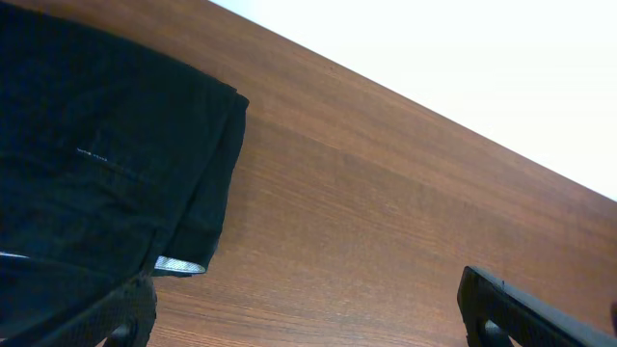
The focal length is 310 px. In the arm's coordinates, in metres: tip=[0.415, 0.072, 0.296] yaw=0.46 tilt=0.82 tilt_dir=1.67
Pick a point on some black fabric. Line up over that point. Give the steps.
Black fabric: at (96, 165)
Spot straight below the gripper: (215, 272)
Offset right in the picture ≈ -0.124 m
Offset up in the picture ≈ 0.096 m
Picture right, in the arm's axes = (cos(yaw), sin(yaw)) = (cos(0.46), sin(0.46)) = (0.896, 0.444)
Picture up, in the arm's axes = (-sin(yaw), cos(yaw)) = (-0.444, 0.896)
Move = offset right * picture right + offset up * picture up = -0.124 * (0.896, 0.444) + 0.096 * (-0.444, 0.896) = (-0.154, 0.031) m
Goal = tip + move = (0.415, 0.072) + (-0.154, 0.031) = (0.261, 0.103) m
Distance to move = sqrt((-0.154)^2 + 0.031^2) = 0.157 m
Lined up before moving (within 0.02 m)? 0.157 >= 0.02, so no
